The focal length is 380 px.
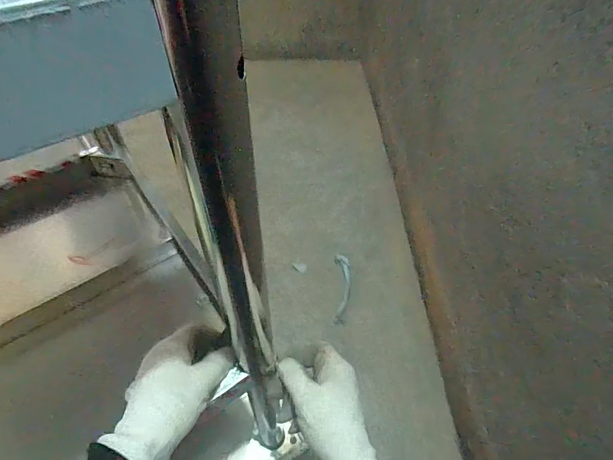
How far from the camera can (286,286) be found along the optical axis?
0.851 m

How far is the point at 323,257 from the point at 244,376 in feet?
1.847

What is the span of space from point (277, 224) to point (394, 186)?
0.341 metres

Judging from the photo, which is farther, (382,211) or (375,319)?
(382,211)

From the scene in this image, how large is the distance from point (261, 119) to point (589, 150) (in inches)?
41.01

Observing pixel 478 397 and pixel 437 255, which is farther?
pixel 437 255

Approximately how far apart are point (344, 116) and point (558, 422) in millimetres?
1055

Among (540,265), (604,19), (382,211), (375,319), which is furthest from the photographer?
(382,211)

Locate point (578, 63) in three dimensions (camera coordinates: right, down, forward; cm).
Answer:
(28.3, -17.3, 40.0)

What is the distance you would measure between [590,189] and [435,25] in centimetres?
55.9

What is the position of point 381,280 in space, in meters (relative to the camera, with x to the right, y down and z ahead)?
(0.169, 0.115, 0.873)

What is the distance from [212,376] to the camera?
32.8cm

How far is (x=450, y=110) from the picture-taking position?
711mm

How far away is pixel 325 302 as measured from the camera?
83.7 cm

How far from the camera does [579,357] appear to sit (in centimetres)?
40.5

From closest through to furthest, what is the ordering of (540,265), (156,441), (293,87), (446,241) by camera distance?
(156,441) → (540,265) → (446,241) → (293,87)

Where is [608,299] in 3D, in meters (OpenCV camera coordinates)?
(0.282, 0.065, 0.359)

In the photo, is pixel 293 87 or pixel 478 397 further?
pixel 293 87

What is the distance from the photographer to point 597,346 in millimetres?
376

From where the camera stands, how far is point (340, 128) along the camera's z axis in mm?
1244

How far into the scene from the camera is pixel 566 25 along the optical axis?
416 millimetres

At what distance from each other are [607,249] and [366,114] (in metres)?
1.005

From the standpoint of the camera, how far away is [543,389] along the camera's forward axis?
1.514 ft
